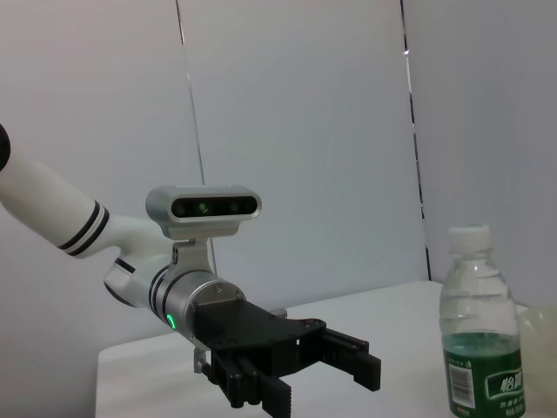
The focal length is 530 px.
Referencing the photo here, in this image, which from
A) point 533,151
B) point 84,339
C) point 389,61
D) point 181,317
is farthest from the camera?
point 389,61

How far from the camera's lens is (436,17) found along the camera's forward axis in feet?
2.86

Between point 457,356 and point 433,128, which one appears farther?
point 433,128

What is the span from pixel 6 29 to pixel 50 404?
1.861 feet

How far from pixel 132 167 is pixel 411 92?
51.1 centimetres

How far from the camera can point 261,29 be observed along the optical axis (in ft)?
2.89

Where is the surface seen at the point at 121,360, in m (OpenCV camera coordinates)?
(-0.234, 0.215, 0.761)

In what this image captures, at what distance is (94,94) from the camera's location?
2.677 feet

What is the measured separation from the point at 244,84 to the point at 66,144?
0.30 m

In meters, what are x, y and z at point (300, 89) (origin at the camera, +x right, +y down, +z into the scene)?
(0.028, -0.208, 0.908)

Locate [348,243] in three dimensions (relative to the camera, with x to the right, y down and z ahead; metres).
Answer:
(0.117, 0.060, 0.957)

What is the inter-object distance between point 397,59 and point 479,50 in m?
0.19

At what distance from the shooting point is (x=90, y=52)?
811 millimetres

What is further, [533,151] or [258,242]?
[258,242]

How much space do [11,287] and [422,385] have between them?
606mm

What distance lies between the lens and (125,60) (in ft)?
2.71

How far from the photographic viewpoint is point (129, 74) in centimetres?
82.8

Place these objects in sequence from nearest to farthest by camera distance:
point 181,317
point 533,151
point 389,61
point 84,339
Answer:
point 181,317, point 533,151, point 84,339, point 389,61

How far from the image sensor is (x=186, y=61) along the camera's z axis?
2.793ft

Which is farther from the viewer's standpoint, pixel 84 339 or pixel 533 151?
pixel 84 339

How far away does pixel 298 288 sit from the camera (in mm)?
936

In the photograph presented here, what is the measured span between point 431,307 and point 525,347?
0.30 m

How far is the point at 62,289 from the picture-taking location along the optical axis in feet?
2.68
